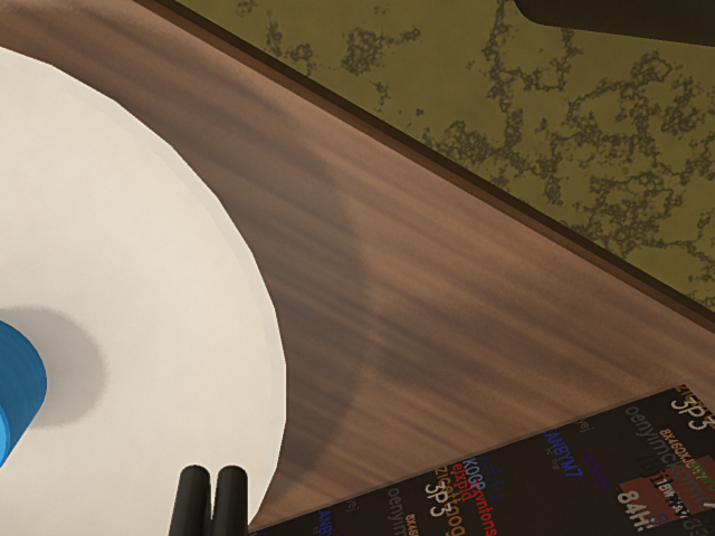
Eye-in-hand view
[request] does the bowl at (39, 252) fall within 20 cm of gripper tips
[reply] Yes.
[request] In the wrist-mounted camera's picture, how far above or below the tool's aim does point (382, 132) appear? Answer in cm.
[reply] 5.5 cm up.
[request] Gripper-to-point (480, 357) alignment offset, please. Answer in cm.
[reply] 6.0 cm to the right and 0.1 cm up.
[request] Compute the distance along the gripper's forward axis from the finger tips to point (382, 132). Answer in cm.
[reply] 5.8 cm.
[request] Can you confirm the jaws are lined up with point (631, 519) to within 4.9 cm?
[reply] No.
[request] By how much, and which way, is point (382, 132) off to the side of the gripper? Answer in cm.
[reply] 3.4 cm to the right.
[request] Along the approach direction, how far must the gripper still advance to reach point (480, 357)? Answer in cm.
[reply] 5.4 cm.
